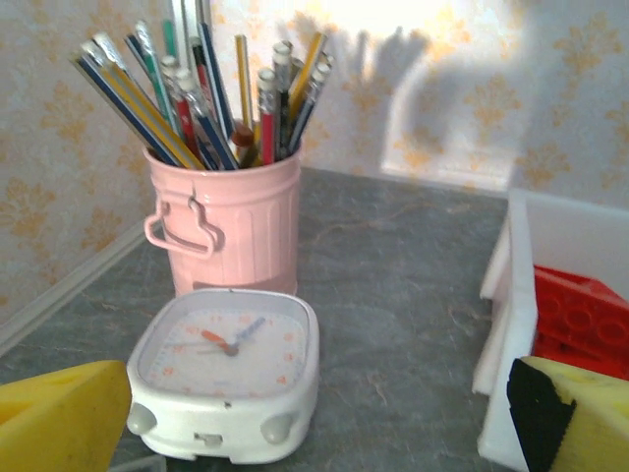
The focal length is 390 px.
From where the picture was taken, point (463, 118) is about four hundred forty-three millimetres away.
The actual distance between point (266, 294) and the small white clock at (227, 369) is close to fifty-five millimetres.
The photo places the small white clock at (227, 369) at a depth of one hundred ninety-one millimetres.
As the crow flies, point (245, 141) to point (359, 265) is one hundred sixty-two millimetres.
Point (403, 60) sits four hundred thirty millimetres from the camera.
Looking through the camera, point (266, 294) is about two hundred thirty-four millimetres away.
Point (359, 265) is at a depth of three hundred twenty-seven millimetres.
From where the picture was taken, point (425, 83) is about four hundred thirty-six millimetres away.
